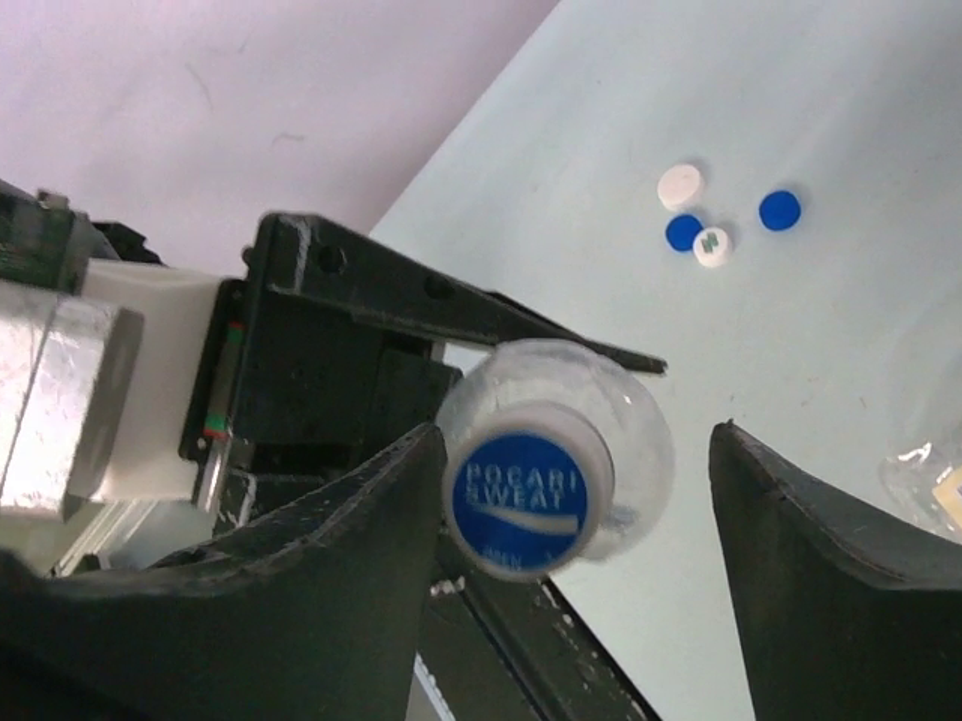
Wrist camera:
Input: Of the two objects the blue cap at (777, 209) and the white cap at (531, 466), which is at the greater distance from the gripper's fingertips?
Output: blue cap
Input: Which side of the blue cap at (777, 209) is the bottle at (552, 424) on in the image, left or right?
Output: left
Input: Destination is the blue cap at (777, 209). Moving the bottle at (552, 424) there: closer to the camera or farther from the camera?
Output: farther
Input: Which way in the image, up or down, should the robot move the blue cap at (777, 209) to put it at the bottle at (552, 424)?
Output: down
